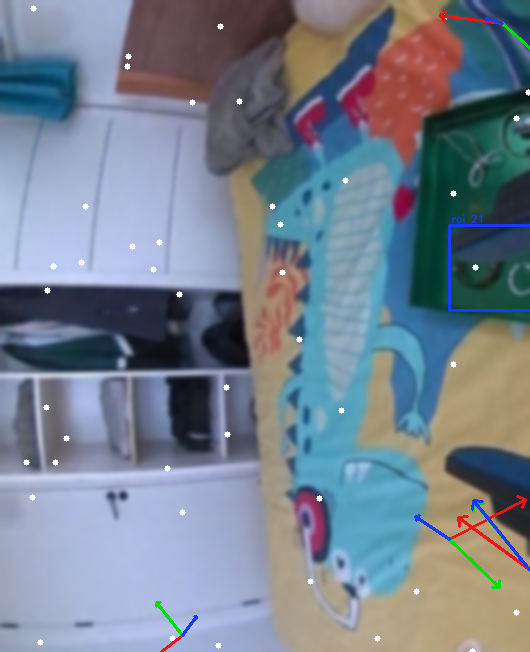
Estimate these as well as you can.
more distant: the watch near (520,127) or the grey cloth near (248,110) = the grey cloth
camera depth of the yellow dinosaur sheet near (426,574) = 575 mm
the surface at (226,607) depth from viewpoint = 2193 mm
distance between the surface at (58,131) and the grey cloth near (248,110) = 1014 mm
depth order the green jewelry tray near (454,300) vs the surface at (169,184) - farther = the surface at (169,184)
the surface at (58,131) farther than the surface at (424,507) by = 893 mm
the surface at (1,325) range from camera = 1574 mm
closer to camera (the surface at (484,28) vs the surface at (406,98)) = the surface at (484,28)
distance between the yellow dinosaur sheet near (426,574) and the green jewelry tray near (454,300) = 438 mm
